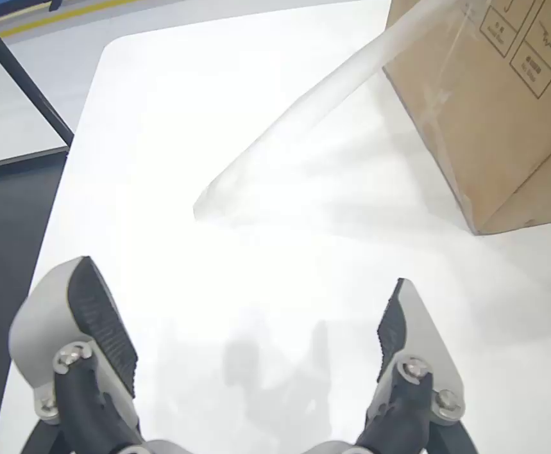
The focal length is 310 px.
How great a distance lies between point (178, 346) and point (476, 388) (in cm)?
20.4

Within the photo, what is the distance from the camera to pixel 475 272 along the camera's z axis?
0.774 feet

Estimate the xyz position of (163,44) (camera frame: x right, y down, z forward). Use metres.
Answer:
(-0.153, -0.251, 0.431)

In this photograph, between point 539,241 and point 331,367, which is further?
point 539,241

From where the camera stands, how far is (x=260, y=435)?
182mm

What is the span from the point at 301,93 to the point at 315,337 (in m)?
0.27

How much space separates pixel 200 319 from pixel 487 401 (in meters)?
0.20

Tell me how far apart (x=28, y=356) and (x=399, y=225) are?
257 millimetres

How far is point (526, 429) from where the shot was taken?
0.18 meters

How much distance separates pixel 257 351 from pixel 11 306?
0.49m

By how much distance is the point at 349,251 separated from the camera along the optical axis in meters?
0.25

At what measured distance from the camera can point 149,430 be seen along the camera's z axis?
0.18 m

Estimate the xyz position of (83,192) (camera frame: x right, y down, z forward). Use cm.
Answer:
(-19.7, -3.7, 30.1)

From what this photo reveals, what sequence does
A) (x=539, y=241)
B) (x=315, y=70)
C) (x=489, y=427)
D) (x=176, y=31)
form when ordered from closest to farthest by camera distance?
(x=489, y=427), (x=539, y=241), (x=315, y=70), (x=176, y=31)

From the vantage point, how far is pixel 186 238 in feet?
0.87

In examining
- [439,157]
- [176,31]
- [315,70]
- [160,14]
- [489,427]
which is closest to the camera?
[489,427]

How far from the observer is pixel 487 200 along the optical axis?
0.23m

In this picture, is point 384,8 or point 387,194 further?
point 384,8

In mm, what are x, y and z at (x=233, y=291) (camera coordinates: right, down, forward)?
(-32, 51, 236)

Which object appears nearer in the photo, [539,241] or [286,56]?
[539,241]

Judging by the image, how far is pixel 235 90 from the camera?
37.1 cm

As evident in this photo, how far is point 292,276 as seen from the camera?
0.24 meters

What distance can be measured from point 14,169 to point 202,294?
0.64 meters
